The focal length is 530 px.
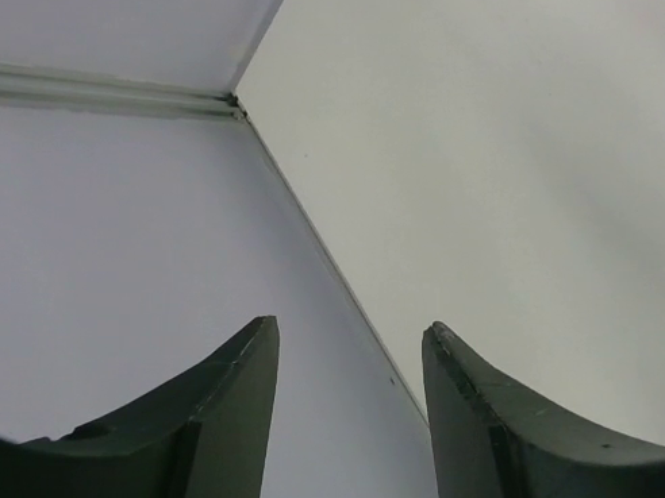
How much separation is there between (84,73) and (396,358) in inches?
19.24

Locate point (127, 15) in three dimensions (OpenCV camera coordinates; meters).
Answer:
(-0.227, -0.259, 0.597)

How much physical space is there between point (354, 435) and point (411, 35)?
0.412m

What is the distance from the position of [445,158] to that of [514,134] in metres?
0.070

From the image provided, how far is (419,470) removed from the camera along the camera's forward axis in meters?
0.572

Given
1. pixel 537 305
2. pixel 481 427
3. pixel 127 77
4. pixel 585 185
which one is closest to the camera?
pixel 481 427

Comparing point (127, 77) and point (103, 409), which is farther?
point (127, 77)

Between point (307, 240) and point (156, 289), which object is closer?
point (156, 289)

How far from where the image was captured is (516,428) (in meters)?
0.075

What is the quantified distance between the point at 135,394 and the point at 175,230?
0.203 meters

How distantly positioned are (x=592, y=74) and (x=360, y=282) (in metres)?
0.306

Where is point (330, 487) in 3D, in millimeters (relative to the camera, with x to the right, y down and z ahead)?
(-2, 235, 506)

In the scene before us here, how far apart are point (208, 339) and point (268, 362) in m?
0.412

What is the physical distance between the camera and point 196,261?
0.590 metres

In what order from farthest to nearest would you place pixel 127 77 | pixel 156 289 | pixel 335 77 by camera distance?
pixel 127 77, pixel 335 77, pixel 156 289

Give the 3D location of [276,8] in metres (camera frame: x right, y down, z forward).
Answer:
(-0.068, -0.293, 0.656)

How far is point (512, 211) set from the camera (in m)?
0.456

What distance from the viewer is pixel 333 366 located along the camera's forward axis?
0.601 m

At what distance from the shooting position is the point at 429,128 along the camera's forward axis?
0.510m

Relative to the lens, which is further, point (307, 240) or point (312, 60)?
point (307, 240)

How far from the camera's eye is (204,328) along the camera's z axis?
1.775 feet

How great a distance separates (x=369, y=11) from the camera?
548 millimetres

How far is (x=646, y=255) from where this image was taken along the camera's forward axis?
0.383m
